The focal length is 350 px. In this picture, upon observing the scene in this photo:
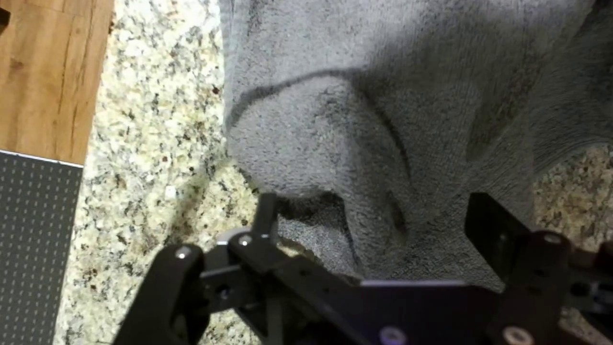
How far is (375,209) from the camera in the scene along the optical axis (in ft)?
0.573

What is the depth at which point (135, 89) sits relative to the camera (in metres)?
0.254

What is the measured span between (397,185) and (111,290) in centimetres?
22.4

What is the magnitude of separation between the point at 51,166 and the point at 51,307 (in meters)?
0.418

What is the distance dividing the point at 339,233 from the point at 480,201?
0.087 m

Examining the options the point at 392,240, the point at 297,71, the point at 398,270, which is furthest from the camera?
the point at 398,270

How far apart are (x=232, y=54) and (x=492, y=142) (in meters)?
0.177

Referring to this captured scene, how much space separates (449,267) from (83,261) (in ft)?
0.855

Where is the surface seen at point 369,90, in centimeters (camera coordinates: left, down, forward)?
(-3.2, -4.3, 18.3)

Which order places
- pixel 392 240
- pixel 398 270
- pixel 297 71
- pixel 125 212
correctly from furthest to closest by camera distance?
pixel 125 212 > pixel 398 270 > pixel 297 71 > pixel 392 240

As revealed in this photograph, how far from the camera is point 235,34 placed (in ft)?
0.814

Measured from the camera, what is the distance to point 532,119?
0.278m

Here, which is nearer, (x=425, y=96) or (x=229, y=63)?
(x=425, y=96)

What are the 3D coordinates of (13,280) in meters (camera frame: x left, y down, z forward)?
(0.855, 0.308, 1.018)

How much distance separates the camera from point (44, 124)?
1.004 meters

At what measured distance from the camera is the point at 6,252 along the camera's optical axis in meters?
1.010

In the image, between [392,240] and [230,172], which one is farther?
[230,172]

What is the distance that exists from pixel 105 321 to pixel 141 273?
4.5 cm

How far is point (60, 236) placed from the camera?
1022 millimetres

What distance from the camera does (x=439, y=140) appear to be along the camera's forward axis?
191 mm

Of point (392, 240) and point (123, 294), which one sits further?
point (123, 294)

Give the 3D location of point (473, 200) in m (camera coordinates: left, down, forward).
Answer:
(-0.073, 0.012, 0.155)

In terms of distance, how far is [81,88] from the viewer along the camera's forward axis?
1.008 meters
